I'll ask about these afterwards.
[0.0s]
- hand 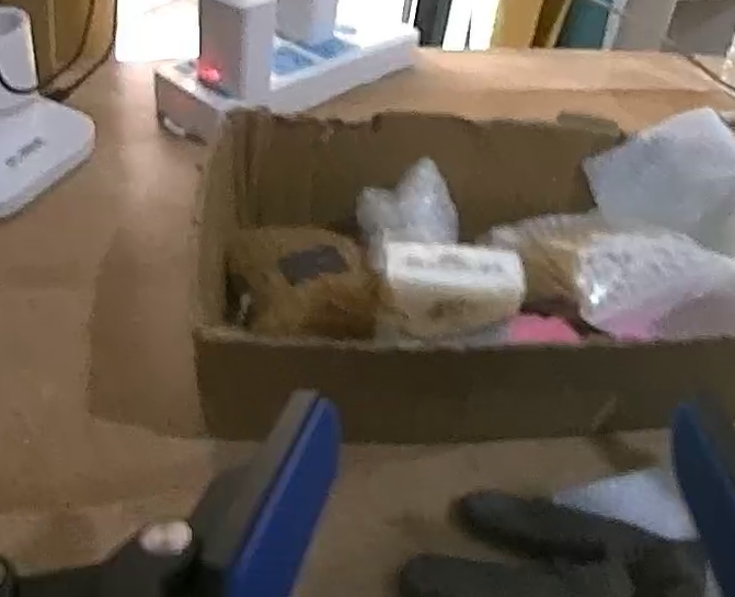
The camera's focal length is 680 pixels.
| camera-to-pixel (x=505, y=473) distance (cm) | 24.1 |
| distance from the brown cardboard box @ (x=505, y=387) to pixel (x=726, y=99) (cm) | 44.3 |
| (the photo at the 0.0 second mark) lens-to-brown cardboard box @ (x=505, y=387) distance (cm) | 21.5 |
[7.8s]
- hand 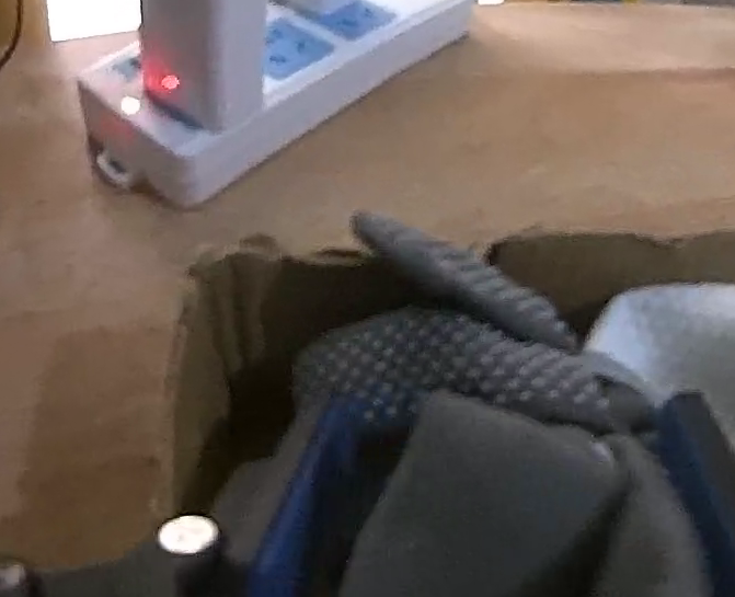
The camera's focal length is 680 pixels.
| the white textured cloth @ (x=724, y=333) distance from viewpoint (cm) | 13.7 |
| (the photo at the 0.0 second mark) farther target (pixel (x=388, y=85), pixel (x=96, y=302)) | pixel (x=388, y=85) |
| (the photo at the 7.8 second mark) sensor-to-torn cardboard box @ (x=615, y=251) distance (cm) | 14.5 |
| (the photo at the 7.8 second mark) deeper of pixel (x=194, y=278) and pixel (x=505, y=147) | pixel (x=505, y=147) |
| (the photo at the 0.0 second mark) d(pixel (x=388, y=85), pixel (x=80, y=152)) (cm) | 21.8 |
